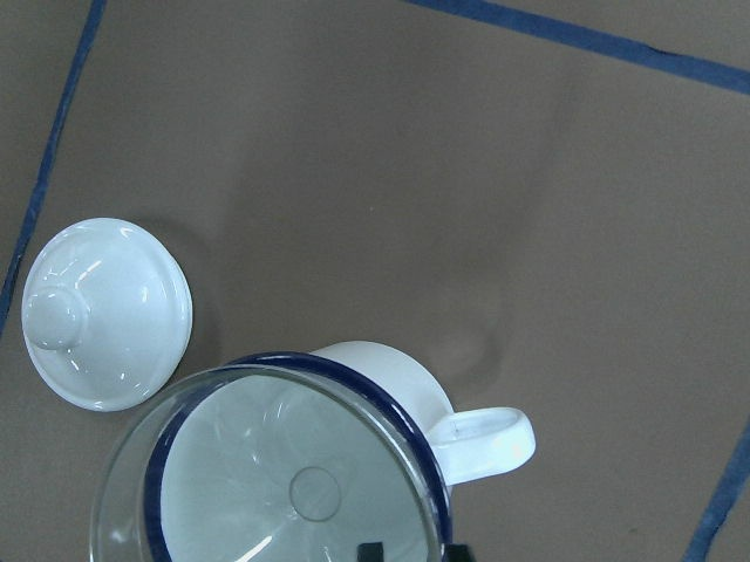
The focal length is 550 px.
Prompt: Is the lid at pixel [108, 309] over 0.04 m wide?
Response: Yes

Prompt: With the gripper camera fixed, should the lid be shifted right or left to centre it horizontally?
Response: right

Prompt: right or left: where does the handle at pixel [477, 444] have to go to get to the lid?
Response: left

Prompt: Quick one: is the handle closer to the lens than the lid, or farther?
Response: closer

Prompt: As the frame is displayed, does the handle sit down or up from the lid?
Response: down

